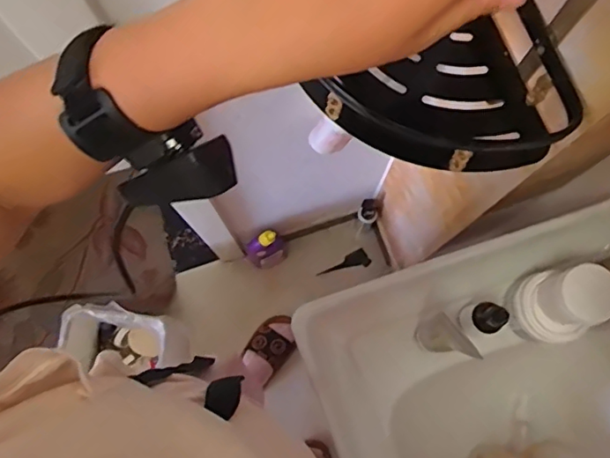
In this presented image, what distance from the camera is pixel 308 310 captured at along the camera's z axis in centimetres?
67.8

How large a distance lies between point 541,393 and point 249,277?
0.882 metres

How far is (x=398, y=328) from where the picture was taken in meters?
0.687

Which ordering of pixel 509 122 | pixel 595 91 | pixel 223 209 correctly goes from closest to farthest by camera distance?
pixel 595 91, pixel 509 122, pixel 223 209

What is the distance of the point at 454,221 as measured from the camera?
3.045 feet

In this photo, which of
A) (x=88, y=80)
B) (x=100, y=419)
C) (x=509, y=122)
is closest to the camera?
(x=88, y=80)

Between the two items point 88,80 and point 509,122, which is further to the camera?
point 509,122

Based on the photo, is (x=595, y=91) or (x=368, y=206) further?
(x=368, y=206)

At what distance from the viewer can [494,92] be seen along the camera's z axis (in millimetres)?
566

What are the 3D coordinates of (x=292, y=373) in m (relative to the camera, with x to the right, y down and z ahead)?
(-0.032, 0.362, 1.389)

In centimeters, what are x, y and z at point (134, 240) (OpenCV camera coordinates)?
(-43.7, 3.1, 142.7)

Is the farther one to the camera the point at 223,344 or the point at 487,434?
the point at 223,344

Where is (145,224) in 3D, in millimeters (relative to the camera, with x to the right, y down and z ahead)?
(-426, -13, 1492)

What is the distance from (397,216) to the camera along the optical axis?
1.383 m

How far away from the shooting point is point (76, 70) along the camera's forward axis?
26.8 cm

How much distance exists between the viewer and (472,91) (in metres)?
0.569

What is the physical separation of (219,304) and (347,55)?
1.308 metres

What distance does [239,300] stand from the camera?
1508 millimetres

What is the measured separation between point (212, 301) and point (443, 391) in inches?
32.12

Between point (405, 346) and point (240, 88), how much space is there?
0.501 meters

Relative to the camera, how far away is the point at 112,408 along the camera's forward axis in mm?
303

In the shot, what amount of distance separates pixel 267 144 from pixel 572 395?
56.9cm

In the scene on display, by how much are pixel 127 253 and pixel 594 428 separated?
1.116 metres
